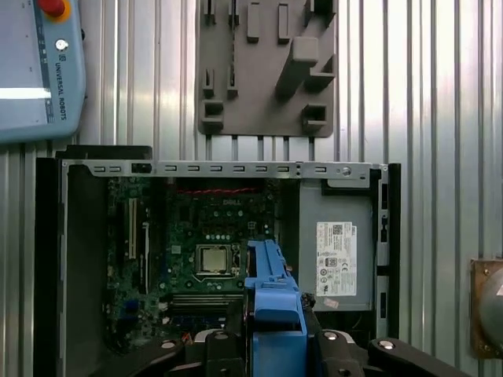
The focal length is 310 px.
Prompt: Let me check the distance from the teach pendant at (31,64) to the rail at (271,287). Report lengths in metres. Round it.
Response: 0.48 m

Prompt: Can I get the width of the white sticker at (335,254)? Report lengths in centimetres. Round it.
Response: 4 cm

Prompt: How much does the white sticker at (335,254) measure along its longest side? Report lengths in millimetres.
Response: 78 mm

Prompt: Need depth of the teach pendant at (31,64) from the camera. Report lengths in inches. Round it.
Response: 17 in

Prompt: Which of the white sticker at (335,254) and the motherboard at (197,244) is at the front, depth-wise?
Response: the white sticker

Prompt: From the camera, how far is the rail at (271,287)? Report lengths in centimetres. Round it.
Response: 14 cm

